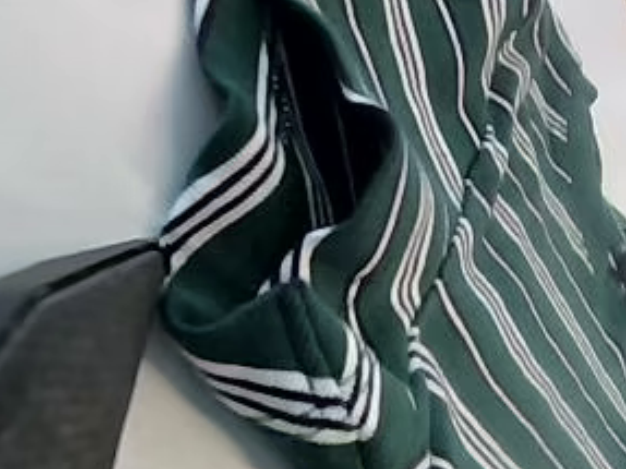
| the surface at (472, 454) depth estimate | 16 cm |
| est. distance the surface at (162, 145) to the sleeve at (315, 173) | 3 cm |
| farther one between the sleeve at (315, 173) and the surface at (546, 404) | the surface at (546, 404) |
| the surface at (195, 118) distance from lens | 11 cm |
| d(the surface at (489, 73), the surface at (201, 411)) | 15 cm |
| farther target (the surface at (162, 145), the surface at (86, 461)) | the surface at (162, 145) |
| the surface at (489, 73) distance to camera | 20 cm |
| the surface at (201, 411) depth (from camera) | 10 cm |
